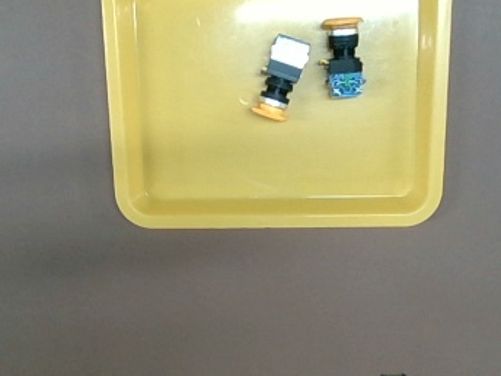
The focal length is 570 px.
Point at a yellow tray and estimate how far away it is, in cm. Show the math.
Position in the image: (194, 25)
Endpoints: (108, 94), (446, 88)
Apparent span = sqrt((446 - 108)^2 + (94 - 88)^2) = 338 px
Physical span ≈ 33.1 cm
Distance from the camera = focal length * physical span / apparent span = 570 * 33.1 / 338 = 55.8 cm
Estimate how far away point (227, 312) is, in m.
0.629
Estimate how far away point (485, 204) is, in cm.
58.7
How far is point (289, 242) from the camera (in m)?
0.607
